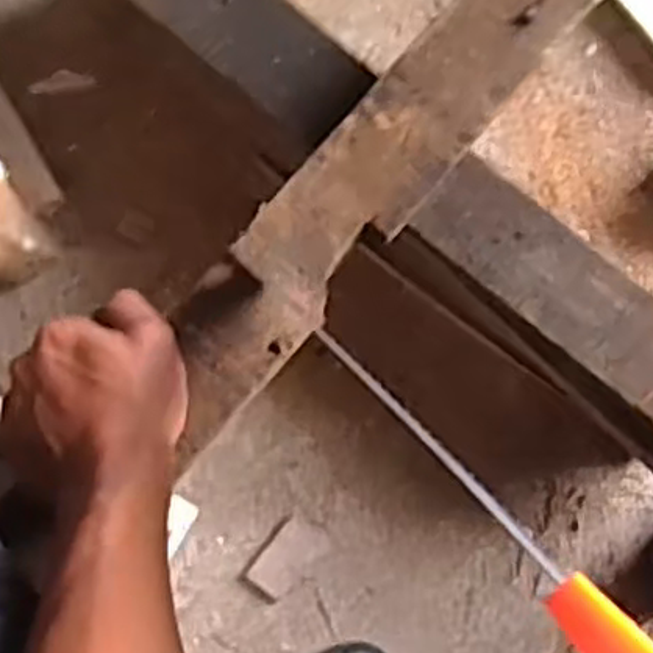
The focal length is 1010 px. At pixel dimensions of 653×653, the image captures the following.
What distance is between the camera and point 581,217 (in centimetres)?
70.8

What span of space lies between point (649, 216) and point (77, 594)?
0.483 m

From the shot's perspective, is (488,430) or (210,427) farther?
(488,430)

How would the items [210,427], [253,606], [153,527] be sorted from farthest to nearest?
[253,606], [210,427], [153,527]

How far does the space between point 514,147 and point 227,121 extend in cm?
20.0

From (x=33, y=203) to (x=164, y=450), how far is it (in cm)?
23.5

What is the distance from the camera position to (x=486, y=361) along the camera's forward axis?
69.9 centimetres

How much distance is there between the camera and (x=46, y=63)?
71.0cm

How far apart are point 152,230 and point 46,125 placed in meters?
0.098

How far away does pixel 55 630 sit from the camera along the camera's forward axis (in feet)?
1.297

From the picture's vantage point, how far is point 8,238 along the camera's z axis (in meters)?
0.575

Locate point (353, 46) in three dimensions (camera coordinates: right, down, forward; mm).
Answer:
(21, -196, 712)

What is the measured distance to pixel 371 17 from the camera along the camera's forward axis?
71.5 cm

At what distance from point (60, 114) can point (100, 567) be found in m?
0.385

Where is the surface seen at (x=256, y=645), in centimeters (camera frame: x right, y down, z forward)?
(-4.5, 21.2, 67.9)

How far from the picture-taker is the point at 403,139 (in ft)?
1.816

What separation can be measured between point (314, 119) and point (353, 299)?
142 mm

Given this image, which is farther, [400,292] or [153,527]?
[400,292]

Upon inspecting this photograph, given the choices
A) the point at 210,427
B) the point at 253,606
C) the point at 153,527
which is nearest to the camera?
the point at 153,527

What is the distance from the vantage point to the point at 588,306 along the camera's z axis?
0.583 metres

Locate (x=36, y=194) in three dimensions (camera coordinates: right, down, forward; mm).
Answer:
(-179, -83, 664)

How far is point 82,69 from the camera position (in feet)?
2.323
